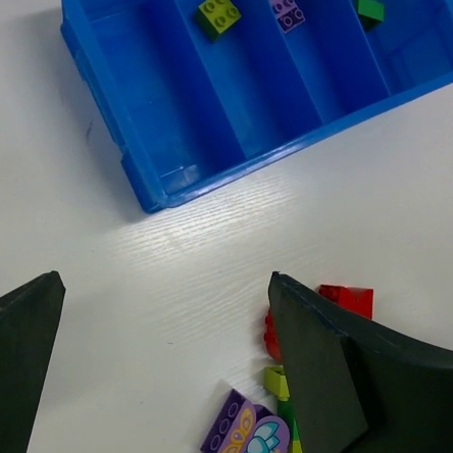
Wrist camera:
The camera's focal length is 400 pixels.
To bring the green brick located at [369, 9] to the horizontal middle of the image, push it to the left.
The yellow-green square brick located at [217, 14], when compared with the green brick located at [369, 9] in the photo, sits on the left.
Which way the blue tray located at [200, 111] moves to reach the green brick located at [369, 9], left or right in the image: right.
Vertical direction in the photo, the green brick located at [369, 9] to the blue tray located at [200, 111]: down.
